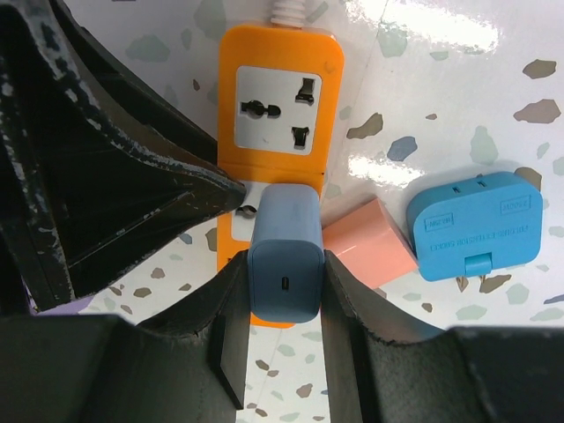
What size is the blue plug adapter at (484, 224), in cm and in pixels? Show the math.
True size ≈ 6.5 cm
Opposite edges: (412, 242), (541, 211)
Size in the image = √((541 − 412)² + (242 − 211)²) = 133 px
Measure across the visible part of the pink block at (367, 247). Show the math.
True size ≈ 4.2 cm
Opposite edges: (348, 215), (387, 281)
Size in the image = √((387 − 348)² + (281 − 215)²) = 77 px
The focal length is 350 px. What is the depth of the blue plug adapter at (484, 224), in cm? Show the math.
Depth = focal length × true size ÷ size in the image = 350 × 6.5 ÷ 133 = 17.1 cm
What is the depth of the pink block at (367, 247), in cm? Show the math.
Depth = focal length × true size ÷ size in the image = 350 × 4.2 ÷ 77 = 19.1 cm
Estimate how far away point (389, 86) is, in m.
0.16
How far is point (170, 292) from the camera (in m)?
0.24
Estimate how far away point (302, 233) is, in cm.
12.2
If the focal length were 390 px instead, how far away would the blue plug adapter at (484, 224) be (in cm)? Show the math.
Depth = focal length × true size ÷ size in the image = 390 × 6.5 ÷ 133 = 19.1 cm
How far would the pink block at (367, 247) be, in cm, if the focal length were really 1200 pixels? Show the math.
Depth = focal length × true size ÷ size in the image = 1200 × 4.2 ÷ 77 = 65.5 cm
